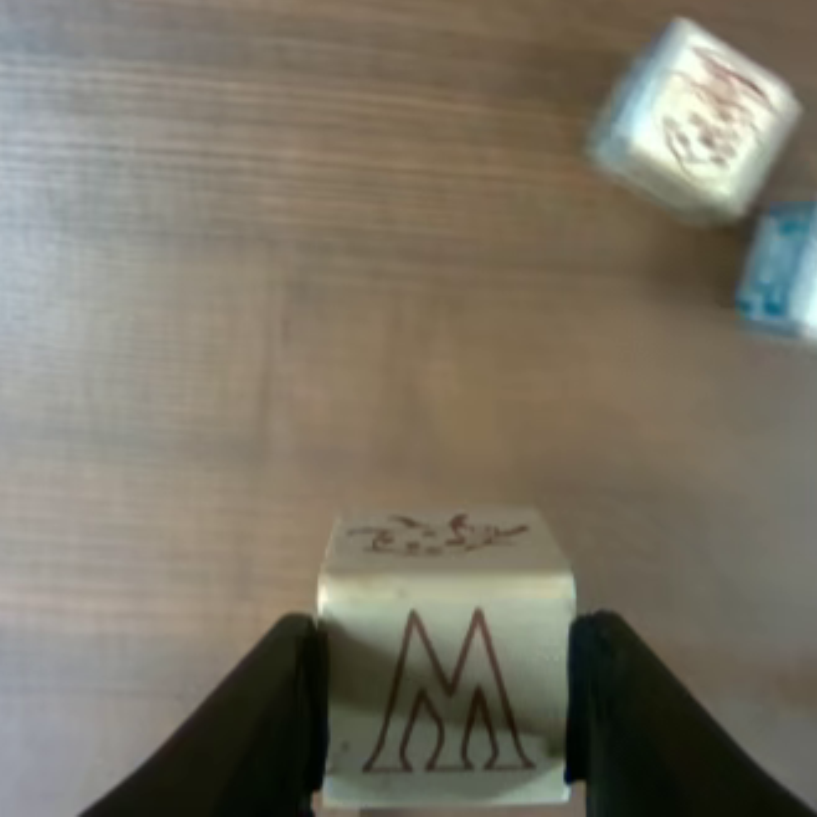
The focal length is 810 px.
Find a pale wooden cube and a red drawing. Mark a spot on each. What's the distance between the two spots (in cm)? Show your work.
Pale wooden cube: pixel (443, 579), depth ~ 9.3 cm
Red drawing: pixel (505, 758), depth ~ 9.3 cm
Difference in the image plane ~ 2.2 cm
Depth difference = 9.3 - 9.3 = 0.0 cm
Straight-line distance = sqrt(difference in the image plane**2 + depth difference**2) = sqrt(2.2**2 + 0.0**2) = 2.2 cm
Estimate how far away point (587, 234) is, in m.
0.211
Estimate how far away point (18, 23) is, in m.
0.191
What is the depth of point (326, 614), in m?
0.092
